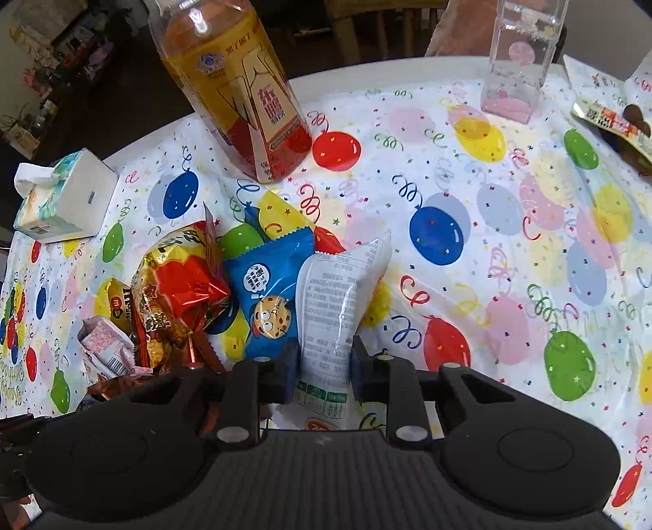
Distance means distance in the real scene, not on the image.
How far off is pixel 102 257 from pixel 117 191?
85 mm

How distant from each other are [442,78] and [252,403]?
1.086 feet

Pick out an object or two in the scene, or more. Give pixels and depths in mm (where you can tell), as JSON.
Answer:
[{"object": "orange drink bottle", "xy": [236, 81], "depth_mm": 152}, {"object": "blue cookie packet", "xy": [271, 293], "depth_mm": 184}, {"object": "clear white pouch", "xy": [336, 297]}, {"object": "opened wrapper", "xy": [611, 118]}, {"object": "clear plastic box", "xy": [517, 57]}]

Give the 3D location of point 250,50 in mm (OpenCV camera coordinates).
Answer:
(-43, -129, 141)

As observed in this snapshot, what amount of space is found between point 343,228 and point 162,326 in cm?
14.2

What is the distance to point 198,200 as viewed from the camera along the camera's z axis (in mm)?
261

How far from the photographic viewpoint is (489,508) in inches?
1.31

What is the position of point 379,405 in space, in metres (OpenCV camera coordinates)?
(0.036, 0.085, 0.178)

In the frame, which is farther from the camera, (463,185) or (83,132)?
(83,132)

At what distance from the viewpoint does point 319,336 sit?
0.414 feet

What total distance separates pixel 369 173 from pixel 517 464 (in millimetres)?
224

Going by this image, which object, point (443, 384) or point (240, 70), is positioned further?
point (240, 70)

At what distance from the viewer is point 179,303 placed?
0.559ft

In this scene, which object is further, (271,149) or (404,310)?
(271,149)

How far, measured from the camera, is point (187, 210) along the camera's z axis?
261mm

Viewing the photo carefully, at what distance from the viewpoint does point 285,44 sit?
1.432m

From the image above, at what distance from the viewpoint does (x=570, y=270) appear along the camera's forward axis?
0.572ft

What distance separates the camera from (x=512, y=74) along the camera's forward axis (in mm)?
183
